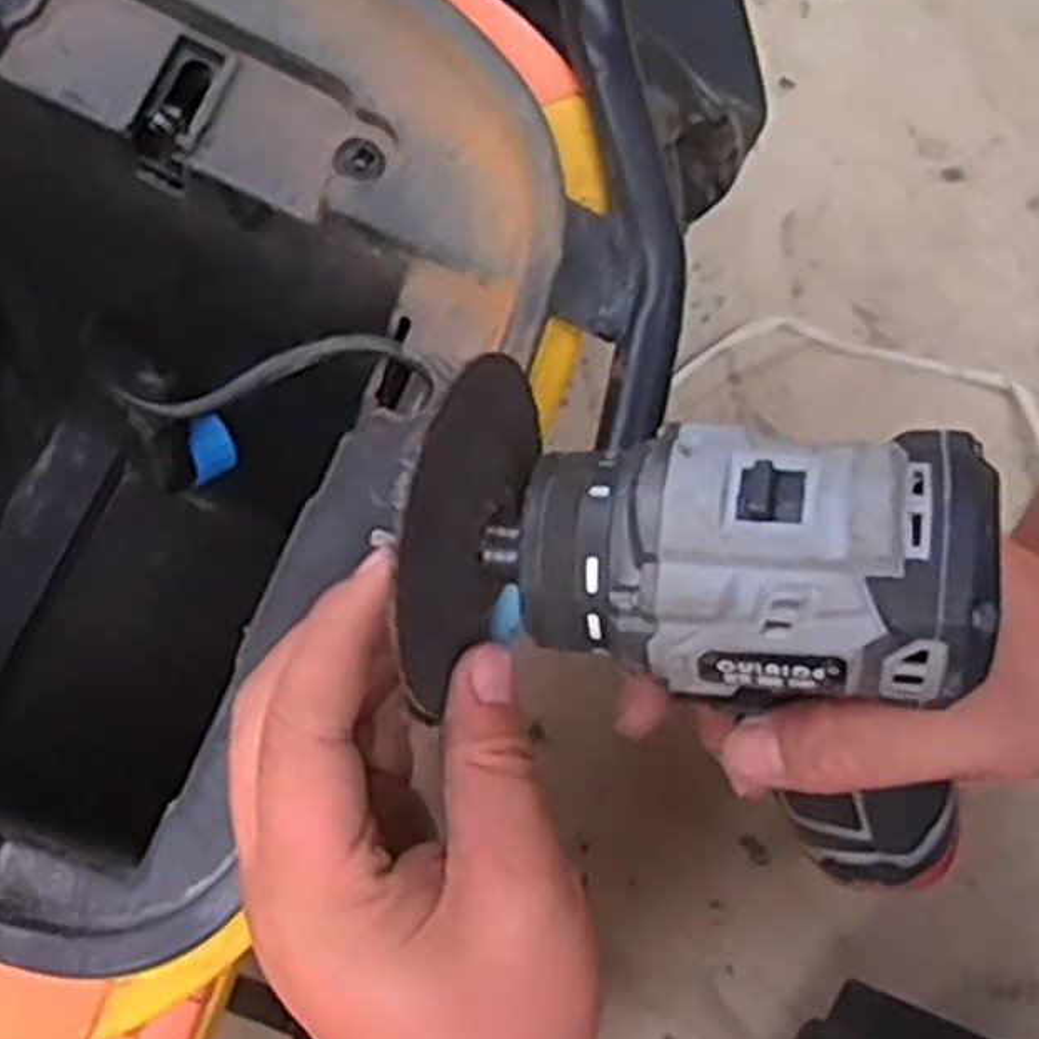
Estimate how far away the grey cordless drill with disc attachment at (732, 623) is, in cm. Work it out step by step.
Endpoints: (397, 557), (995, 657)
True span ≈ 15.7 cm
Span in pixels = √((995 − 397)² + (657 − 557)²) = 606 px
Focal length ≈ 1180 px
Depth = focal length × true span ÷ span in pixels = 1180 × 15.7 ÷ 606 = 30.6 cm
